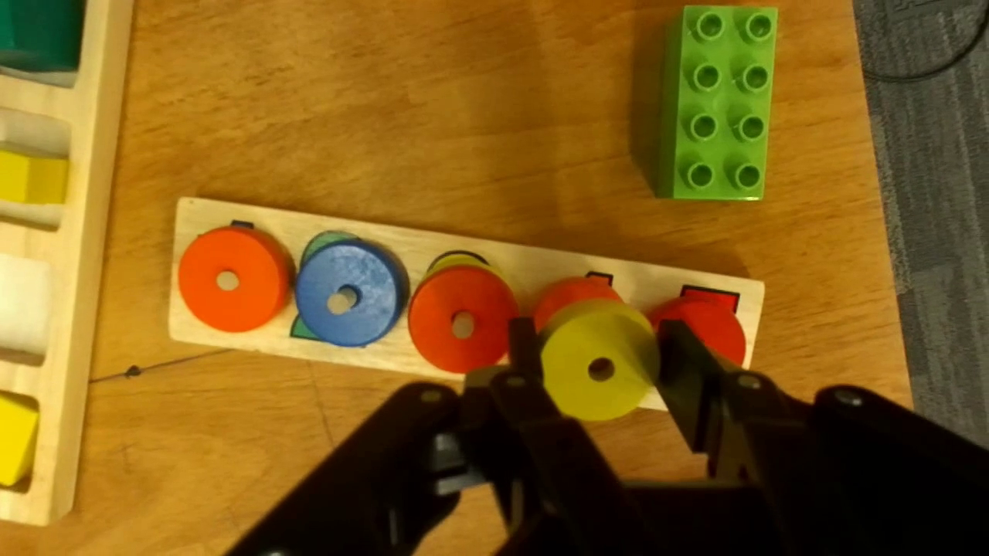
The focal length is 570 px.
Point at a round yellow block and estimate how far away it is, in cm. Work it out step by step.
Location: (599, 338)
Edges: (595, 300), (606, 420)
Size in pixels = sqrt((606 - 595)**2 + (420 - 300)**2) = 121 px
Physical size ~ 3.5 cm
Depth = focal length * physical size / size in pixels = 570 * 3.5 / 121 = 16.5 cm
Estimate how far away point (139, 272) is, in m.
0.218
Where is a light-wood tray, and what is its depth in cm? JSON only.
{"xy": [647, 284], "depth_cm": 21.6}
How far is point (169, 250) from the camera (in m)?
0.216
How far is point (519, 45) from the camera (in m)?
0.207
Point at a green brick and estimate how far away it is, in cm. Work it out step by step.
Location: (719, 37)
Edges: (663, 98), (769, 106)
Size in pixels = sqrt((769 - 663)**2 + (106 - 98)**2) = 106 px
Physical size ~ 3.5 cm
Depth = focal length * physical size / size in pixels = 570 * 3.5 / 106 = 18.8 cm
